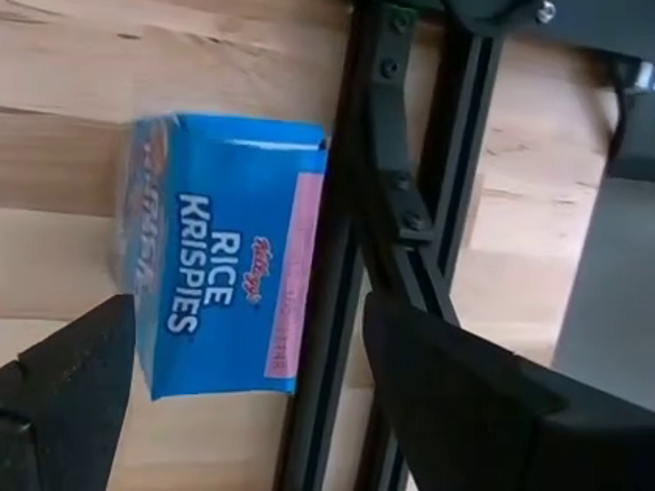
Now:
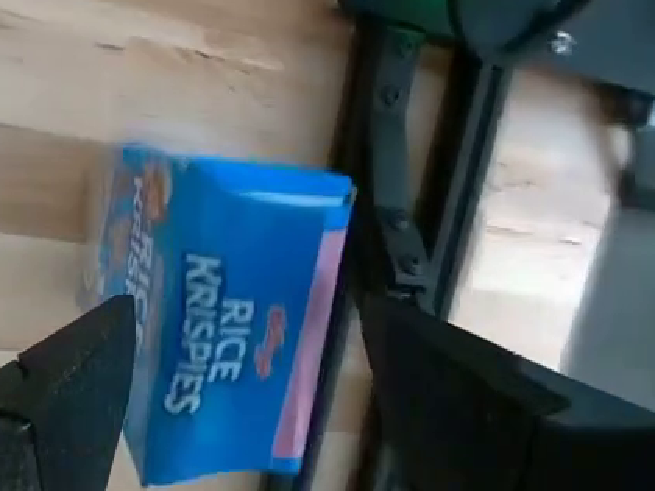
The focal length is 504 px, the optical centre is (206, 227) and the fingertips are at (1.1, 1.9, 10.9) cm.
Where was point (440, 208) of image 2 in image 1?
[440, 171]
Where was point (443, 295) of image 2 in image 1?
[447, 251]
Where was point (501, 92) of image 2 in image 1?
[492, 62]
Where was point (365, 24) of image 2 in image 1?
[362, 3]
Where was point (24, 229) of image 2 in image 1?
[55, 206]
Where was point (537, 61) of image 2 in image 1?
[524, 31]
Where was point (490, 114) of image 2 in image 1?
[483, 83]
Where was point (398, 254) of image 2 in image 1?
[400, 211]
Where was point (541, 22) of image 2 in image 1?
out of view
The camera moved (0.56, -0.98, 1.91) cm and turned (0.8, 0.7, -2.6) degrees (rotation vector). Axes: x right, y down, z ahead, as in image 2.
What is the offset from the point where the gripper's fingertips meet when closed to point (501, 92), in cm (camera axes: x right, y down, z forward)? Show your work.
Same point in image 1: (492, 62)
Lens distortion: small
With the camera's turn undone = (492, 62) rotated by (-0.8, -0.7, 2.6) degrees = (490, 84)
Parallax in x = 490 - 501 = -11 px
Pixels from centre = 490 - 206 = 284 px
Depth = (focal length * move right - pixels from centre * move ahead) / parallax = (504 * 0.56 - 284 * 1.91) / (-11) = (282.24 - 542.44) / (-11) = -260.2 / (-11) = 23.7 cm
Right of the camera = (x - centre x) * depth / focal length = (501 - 206) * 23.7 / 504 = 13.9 cm
Down from the camera = (y - centre y) * depth / focal length = (92 - 227) * 23.7 / 504 = -6.3 cm
Offset = (right, down, depth) - fingertips = (13.9, -6.3, 23.7) - (1.1, 1.9, 10.9) = (12.8, -8.2, 12.8) cm
Between the fingers? no
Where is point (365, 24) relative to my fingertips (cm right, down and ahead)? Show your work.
Same point in image 1: (362, 3)
Lens distortion: small
With the camera's turn undone = (362, 3) rotated by (-0.8, -0.7, 2.6) degrees = (364, 19)
Parallax in y = 19 - 24 = -5 px, too small to triangulate
Estimated depth ≈ 22.1 cm
Right of the camera = (x - centre x) * depth / focal length = (365 - 206) * 22.1 / 504 = 7.0 cm
Down from the camera = (y - centre y) * depth / focal length = (24 - 227) * 22.1 / 504 = -8.9 cm
Offset = (right, down, depth) - fingertips = (7.0, -8.9, 22.1) - (1.1, 1.9, 10.9) = (5.9, -10.8, 11.2) cm
Between the fingers? no
